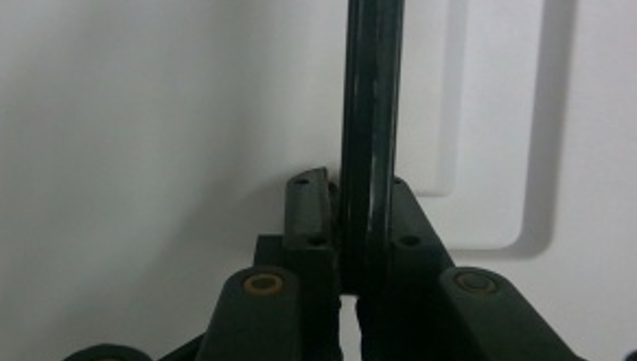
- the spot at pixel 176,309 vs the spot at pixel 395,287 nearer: spot at pixel 395,287
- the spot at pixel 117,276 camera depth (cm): 9.1
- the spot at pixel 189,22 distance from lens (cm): 9.0
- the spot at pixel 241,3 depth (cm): 9.1
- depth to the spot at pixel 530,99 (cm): 10.1
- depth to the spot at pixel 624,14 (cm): 10.0
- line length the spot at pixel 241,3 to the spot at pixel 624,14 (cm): 7.8
